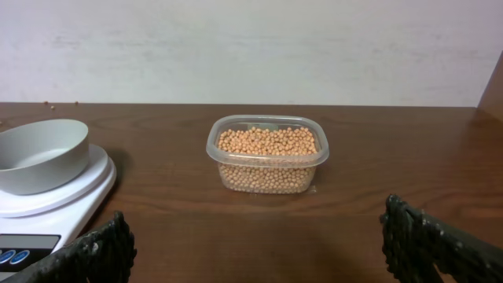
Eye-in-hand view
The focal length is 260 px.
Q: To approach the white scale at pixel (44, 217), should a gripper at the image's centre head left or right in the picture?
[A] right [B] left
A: B
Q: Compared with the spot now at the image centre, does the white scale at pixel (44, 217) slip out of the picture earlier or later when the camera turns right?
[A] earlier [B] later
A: A
